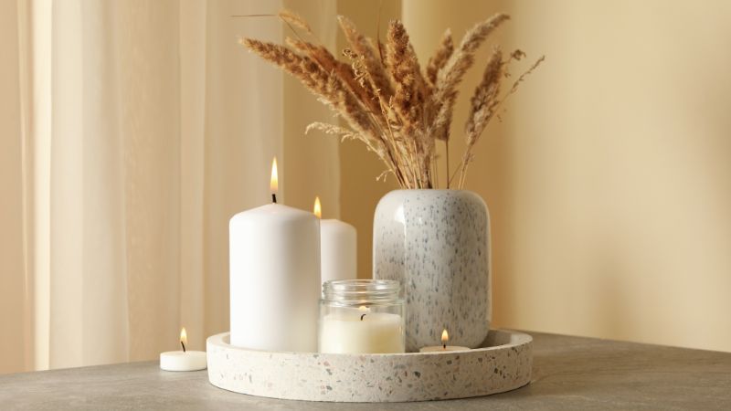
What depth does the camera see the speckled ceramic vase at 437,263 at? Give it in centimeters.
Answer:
120.3 centimeters.
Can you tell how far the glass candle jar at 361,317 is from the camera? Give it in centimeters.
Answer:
114.9 centimeters.
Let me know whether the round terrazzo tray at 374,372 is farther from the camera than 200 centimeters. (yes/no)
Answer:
No.
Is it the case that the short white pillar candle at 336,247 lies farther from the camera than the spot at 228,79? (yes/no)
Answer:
No.
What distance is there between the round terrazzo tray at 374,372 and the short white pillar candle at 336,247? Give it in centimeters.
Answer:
23.8 centimeters.
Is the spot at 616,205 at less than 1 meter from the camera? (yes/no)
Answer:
No.
